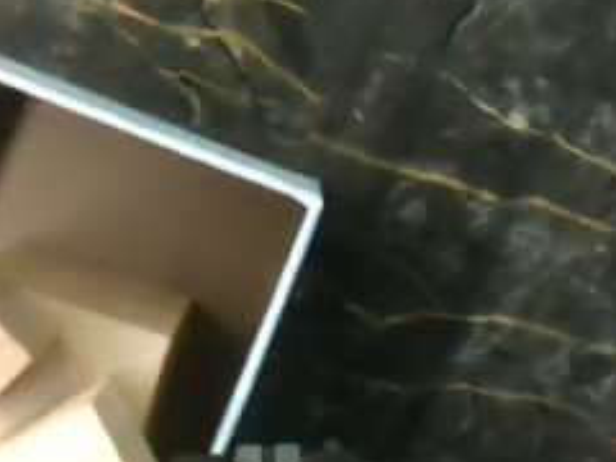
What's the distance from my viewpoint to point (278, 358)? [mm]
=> 368 mm
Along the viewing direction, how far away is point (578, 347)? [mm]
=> 367 mm
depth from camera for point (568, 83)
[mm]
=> 359 mm
